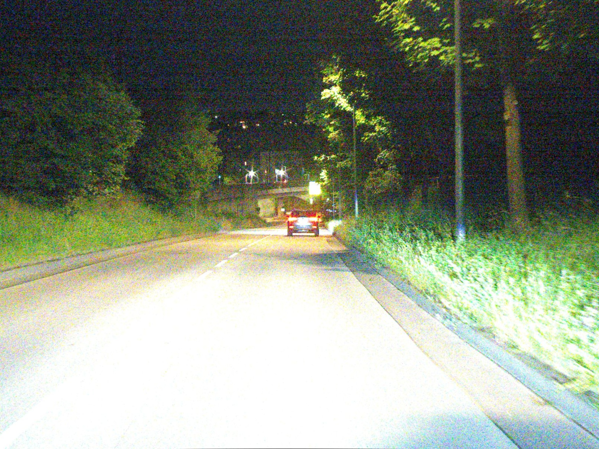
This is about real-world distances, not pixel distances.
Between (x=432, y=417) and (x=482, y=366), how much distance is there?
304 cm

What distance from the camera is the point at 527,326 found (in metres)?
12.0

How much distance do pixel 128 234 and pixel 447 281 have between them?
27610 millimetres

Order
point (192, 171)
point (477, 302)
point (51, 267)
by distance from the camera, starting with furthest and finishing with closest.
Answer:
point (192, 171) > point (51, 267) > point (477, 302)

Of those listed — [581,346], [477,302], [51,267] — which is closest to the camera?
[581,346]

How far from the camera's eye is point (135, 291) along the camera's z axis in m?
22.5

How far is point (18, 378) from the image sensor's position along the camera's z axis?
36.7 feet

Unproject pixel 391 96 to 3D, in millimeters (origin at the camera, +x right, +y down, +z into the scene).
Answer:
(2606, -3599, 36256)

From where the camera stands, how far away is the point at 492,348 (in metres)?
12.8

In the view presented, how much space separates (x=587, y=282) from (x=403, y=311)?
549 centimetres

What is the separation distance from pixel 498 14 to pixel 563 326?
14622 millimetres

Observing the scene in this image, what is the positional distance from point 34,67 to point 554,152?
78.4 ft

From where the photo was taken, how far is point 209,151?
245ft

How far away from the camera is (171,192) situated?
73.9 meters

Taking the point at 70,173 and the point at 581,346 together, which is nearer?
the point at 581,346

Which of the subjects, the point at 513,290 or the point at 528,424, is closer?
the point at 528,424

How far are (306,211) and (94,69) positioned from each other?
30619mm

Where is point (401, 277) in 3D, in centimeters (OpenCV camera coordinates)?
(195, 100, 2460)

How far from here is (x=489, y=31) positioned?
24.4 metres

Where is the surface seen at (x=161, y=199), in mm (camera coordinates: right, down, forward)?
(-7738, -1391, 71603)

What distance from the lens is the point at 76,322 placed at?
1654cm

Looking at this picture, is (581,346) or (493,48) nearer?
(581,346)

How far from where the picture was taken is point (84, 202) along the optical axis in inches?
1947
